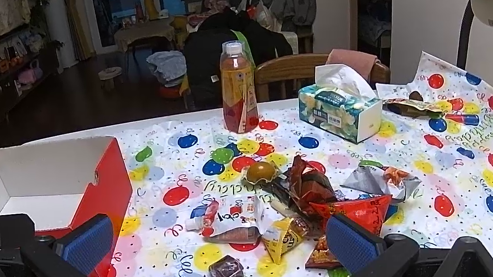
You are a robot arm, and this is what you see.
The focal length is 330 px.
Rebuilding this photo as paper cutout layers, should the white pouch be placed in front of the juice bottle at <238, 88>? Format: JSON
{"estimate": "yes"}
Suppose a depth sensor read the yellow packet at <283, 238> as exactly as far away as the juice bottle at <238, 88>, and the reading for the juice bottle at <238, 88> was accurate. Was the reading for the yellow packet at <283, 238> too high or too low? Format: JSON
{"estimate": "too high"}
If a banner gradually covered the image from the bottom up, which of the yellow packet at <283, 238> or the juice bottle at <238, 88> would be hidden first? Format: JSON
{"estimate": "the yellow packet"}
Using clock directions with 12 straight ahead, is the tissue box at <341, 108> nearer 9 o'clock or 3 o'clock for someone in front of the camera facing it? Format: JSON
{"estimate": "9 o'clock"}
